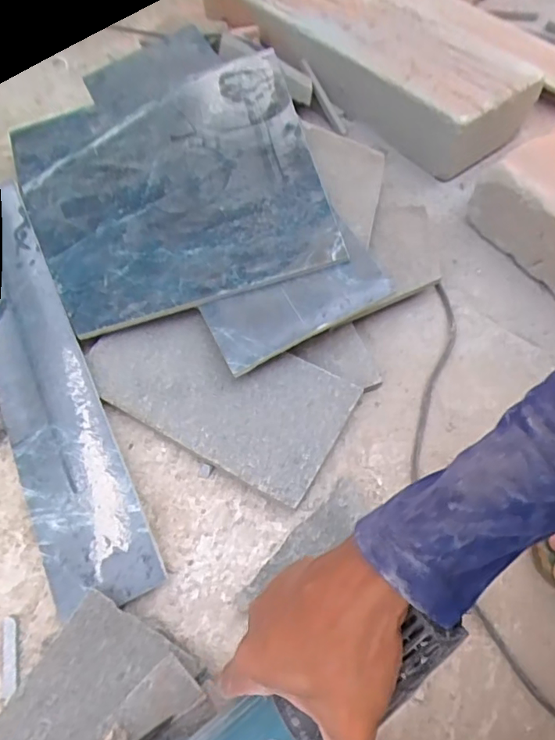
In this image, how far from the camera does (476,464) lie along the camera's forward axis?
0.260 metres

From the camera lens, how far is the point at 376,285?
0.578 metres

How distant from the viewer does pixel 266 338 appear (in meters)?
0.572

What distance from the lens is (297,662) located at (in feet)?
0.848

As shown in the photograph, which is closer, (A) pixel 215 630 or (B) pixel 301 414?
(A) pixel 215 630

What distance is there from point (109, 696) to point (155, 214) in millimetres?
504

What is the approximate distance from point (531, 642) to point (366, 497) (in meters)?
0.194

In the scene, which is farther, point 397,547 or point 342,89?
point 342,89

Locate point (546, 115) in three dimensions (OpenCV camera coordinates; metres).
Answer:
(0.411, -0.389, 0.819)

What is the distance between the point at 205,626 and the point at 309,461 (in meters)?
0.183

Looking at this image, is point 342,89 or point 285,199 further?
point 342,89

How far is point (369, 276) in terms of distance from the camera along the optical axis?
0.584m

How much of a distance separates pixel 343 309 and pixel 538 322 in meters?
0.265

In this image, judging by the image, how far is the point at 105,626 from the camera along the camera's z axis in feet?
1.518

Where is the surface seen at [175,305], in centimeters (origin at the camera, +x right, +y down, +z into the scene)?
(-11.3, -7.2, 59.6)

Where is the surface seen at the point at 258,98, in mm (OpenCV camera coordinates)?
(-25, -353, 696)

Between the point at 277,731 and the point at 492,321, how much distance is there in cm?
53.1

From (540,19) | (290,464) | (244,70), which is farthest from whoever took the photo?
(540,19)

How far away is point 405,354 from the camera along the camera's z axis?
646 mm

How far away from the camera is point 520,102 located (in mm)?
746

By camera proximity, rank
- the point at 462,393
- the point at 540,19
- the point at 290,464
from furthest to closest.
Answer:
the point at 540,19 → the point at 462,393 → the point at 290,464

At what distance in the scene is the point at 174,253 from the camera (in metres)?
0.628

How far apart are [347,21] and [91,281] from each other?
21.34 inches
